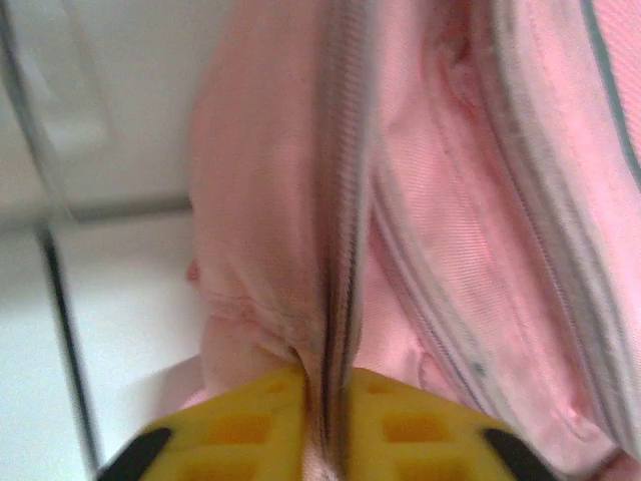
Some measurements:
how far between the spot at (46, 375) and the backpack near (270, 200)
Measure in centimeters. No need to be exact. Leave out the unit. 9
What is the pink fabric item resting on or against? A white tiled surface
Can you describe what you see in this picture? Yellow gripper fingers are closed around the greyish zipper edge of a pink fabric item that looks like a bag, with white tiles and dark lines between them at the left.
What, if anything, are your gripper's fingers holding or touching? The zipper edge of a pink fabric item
